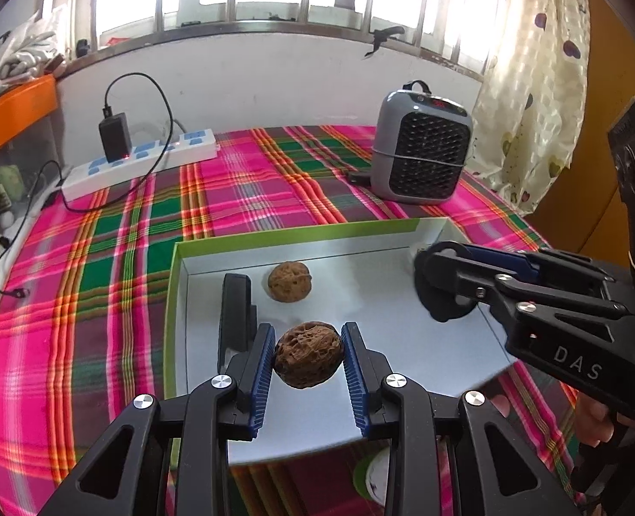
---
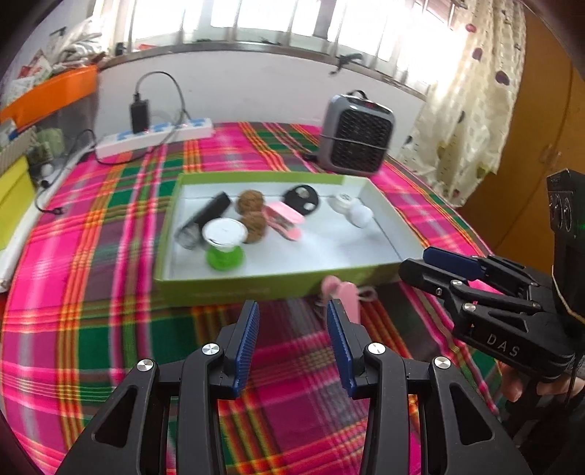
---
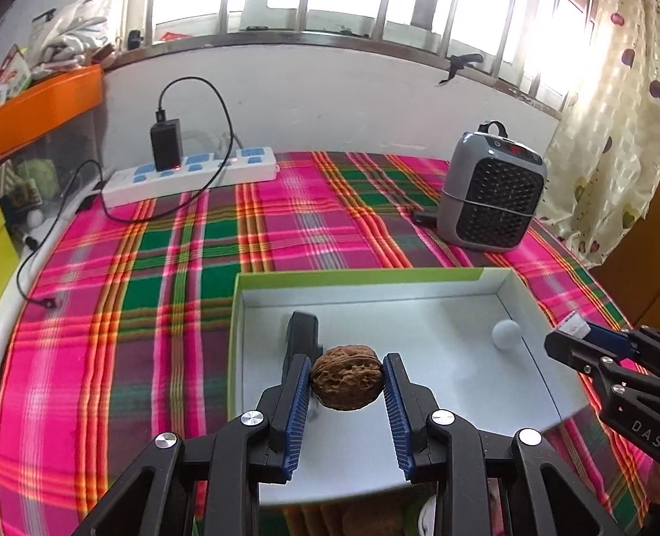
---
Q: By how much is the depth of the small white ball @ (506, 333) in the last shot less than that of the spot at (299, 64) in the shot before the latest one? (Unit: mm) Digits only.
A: 252
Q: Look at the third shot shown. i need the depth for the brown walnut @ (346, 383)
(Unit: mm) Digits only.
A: 103
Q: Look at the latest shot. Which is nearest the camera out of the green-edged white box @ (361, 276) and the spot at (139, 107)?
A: green-edged white box @ (361, 276)
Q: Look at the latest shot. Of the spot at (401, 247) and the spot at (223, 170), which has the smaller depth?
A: spot at (401, 247)
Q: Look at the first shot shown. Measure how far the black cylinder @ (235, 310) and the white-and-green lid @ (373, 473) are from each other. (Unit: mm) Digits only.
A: 117
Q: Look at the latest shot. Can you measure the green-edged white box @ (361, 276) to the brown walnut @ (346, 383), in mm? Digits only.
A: 118
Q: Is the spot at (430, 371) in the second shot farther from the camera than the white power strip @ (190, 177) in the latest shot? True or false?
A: False
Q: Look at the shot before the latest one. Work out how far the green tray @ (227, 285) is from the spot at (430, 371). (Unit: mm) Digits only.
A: 129
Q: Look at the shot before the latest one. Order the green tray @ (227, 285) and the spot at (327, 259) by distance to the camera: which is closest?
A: green tray @ (227, 285)
